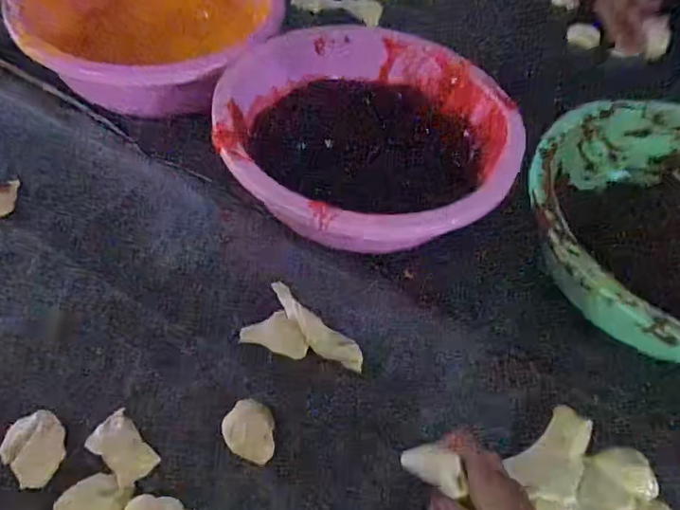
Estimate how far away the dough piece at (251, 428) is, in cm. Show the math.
Endpoints: (251, 398), (251, 463)
Actual size: about 6.1 cm
Size in the image = 463 - 398 = 65 px
Focal length: about 530 px
Depth = focal length * actual size / size in the image = 530 * 6.1 / 65 = 49.7 cm
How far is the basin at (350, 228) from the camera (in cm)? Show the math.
Endpoints: (212, 138), (526, 138)
Actual size: about 39.8 cm
Size in the image = 526 - 212 = 314 px
Depth = focal length * actual size / size in the image = 530 * 39.8 / 314 = 67.2 cm
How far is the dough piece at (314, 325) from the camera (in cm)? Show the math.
Endpoints: (271, 288), (362, 362)
Actual size: about 12.8 cm
Size in the image = sqrt((362 - 271)^2 + (362 - 288)^2) = 117 px
Depth = focal length * actual size / size in the image = 530 * 12.8 / 117 = 58.0 cm
